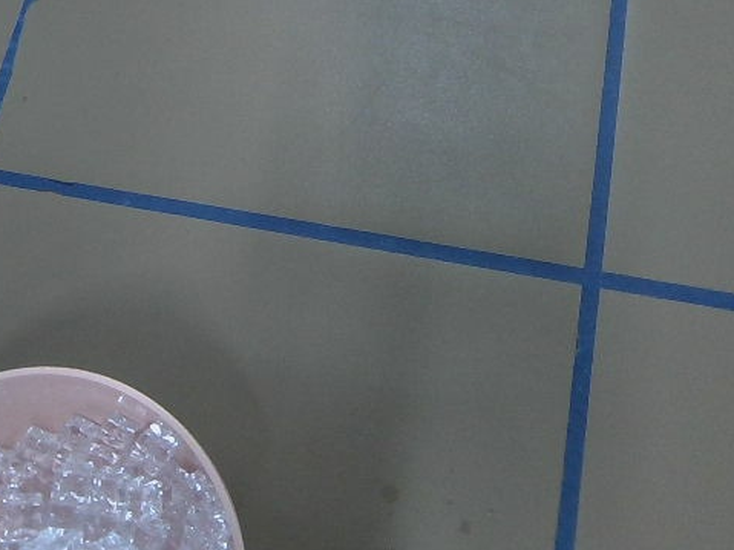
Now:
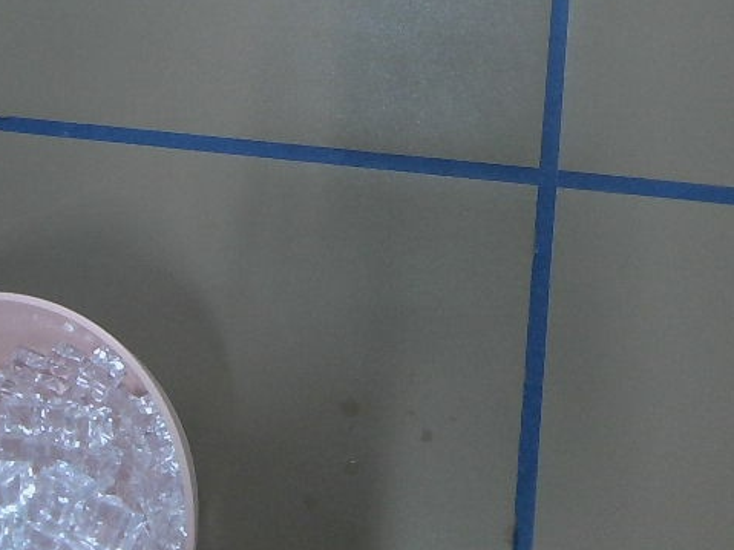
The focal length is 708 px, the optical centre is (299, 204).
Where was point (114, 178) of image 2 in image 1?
[170, 250]
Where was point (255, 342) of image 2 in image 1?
[300, 421]
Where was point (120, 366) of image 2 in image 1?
[173, 441]
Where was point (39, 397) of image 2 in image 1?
[91, 465]
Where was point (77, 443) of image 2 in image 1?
[128, 515]
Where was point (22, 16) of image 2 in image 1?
[90, 86]
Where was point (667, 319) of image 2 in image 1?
[704, 426]
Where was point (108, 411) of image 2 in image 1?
[159, 485]
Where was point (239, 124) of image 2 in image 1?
[294, 205]
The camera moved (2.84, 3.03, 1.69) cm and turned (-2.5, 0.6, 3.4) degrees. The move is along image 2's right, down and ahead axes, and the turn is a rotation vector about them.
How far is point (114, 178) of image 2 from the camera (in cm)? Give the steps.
Same point in image 1: (170, 250)
Lens distortion: small
Without the rotation = (170, 250) rotated by (2.5, -0.6, -3.4) degrees = (165, 227)
Disparity in x = 165 - 114 = 51 px
Pixels from centre = 165 - 299 = -134 px
Depth = (focal length * move right - pixels from centre * move ahead) / disparity = (708 * 2.84 - (-134) * 1.69) / 51 = (2010.72 - (-226.46)) / 51 = 2237.18 / 51 = 43.9 cm
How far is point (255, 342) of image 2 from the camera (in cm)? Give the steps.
Same point in image 1: (300, 421)
Lens distortion: small
Without the rotation = (300, 421) rotated by (2.5, -0.6, -3.4) degrees = (304, 387)
Disparity in x = 304 - 255 = 49 px
Pixels from centre = 304 - 299 = 5 px
Depth = (focal length * move right - pixels from centre * move ahead) / disparity = (708 * 2.84 - 5 * 1.69) / 49 = (2010.72 - 8.45) / 49 = 2002.27 / 49 = 40.9 cm
